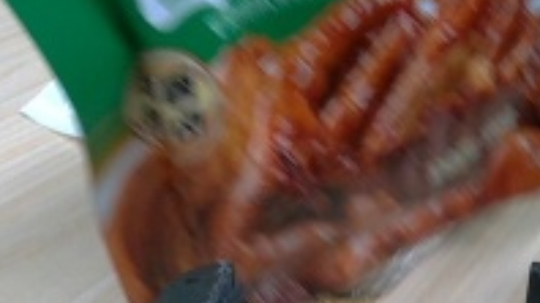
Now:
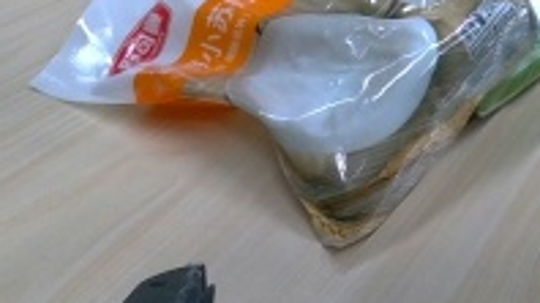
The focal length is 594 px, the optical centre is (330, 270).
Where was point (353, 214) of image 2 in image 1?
[349, 291]
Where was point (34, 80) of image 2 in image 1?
[26, 106]
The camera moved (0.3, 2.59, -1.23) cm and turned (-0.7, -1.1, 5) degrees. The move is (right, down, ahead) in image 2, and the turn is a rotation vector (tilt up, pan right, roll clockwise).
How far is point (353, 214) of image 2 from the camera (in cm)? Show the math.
Same point in image 1: (349, 291)
Lens distortion: small
Corrected for the turn = (349, 291) rotated by (0.7, 1.1, -5) degrees = (362, 282)
Disparity in y = 282 − 214 = 68 px
Pixels from centre = 282 − 270 = 12 px
Depth = (focal length × move down − pixels from centre × move ahead) ÷ disparity = (594 × 2.59 − 12 × (-1.23)) ÷ 68 = (1538.46 − (-14.76)) ÷ 68 = 1553.22 ÷ 68 = 22.8 cm
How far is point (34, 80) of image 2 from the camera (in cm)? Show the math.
Same point in image 1: (26, 106)
Lens distortion: small
Corrected for the turn = (26, 106) rotated by (0.7, 1.1, -5) degrees = (26, 126)
Disparity in y = 126 − 80 = 46 px
Pixels from centre = 126 − 270 = -144 px
Depth = (focal length × move down − pixels from centre × move ahead) ÷ disparity = (594 × 2.59 − (-144) × (-1.23)) ÷ 46 = (1538.46 − 177.12) ÷ 46 = 1361.34 ÷ 46 = 29.6 cm
